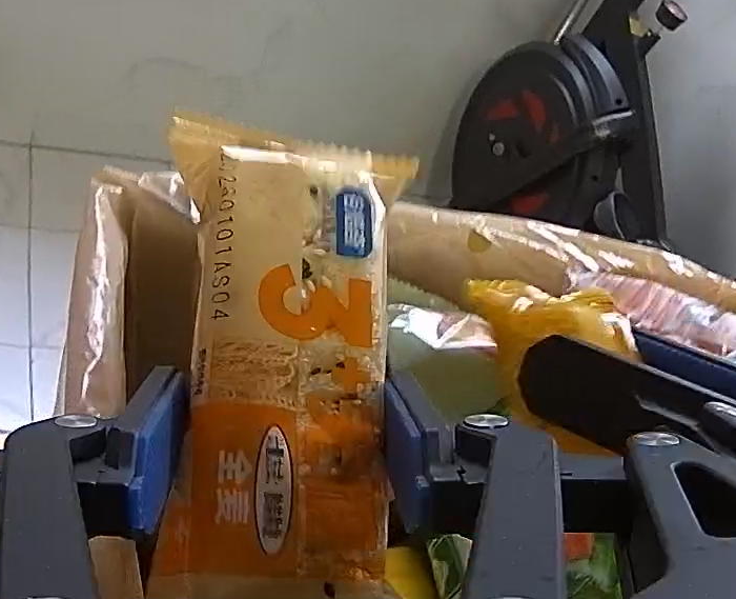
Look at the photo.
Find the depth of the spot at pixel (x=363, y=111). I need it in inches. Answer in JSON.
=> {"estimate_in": 66.3}
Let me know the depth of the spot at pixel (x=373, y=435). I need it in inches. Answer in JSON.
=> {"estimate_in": 5.5}
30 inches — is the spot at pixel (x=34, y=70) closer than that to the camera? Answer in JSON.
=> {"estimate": false}
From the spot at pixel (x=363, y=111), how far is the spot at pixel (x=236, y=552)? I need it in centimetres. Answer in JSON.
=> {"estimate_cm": 161.9}
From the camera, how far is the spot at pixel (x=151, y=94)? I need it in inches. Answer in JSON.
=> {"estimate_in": 58.6}
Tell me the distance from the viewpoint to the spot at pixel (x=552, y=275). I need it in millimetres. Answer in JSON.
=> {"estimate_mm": 306}
